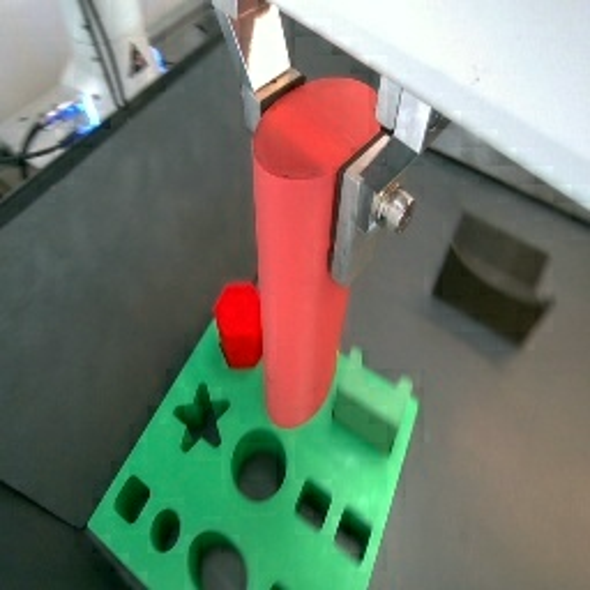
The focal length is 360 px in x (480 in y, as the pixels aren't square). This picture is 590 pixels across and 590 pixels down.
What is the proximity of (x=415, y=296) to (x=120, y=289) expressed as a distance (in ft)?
1.212

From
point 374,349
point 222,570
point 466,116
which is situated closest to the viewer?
point 466,116

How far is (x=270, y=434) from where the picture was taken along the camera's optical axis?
360 millimetres

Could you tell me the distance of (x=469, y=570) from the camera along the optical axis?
0.342m

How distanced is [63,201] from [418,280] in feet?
1.428

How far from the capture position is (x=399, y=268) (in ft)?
1.684

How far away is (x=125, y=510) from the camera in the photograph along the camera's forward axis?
341 millimetres

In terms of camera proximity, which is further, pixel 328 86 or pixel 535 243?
pixel 535 243

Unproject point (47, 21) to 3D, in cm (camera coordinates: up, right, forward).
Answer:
(42.9, -49.9, 74.1)

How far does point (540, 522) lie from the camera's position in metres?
0.361

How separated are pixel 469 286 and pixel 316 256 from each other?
0.370 metres

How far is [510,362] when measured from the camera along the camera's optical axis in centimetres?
44.3

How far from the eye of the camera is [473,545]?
352 millimetres

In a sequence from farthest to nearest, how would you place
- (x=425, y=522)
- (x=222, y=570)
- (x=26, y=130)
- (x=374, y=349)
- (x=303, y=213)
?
(x=26, y=130)
(x=374, y=349)
(x=425, y=522)
(x=222, y=570)
(x=303, y=213)

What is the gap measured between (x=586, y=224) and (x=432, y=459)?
1.329 feet

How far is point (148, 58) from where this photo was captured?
1.895 feet

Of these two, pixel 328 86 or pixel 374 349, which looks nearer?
pixel 328 86

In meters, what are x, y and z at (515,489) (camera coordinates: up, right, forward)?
(-0.151, 0.238, 0.375)

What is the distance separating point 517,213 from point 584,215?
0.094 meters

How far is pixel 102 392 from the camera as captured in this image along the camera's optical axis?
0.374m

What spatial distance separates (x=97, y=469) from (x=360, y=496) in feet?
0.873

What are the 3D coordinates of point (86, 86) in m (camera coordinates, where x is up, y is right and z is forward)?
(0.251, -0.320, 0.566)

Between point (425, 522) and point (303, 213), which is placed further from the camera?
point (425, 522)
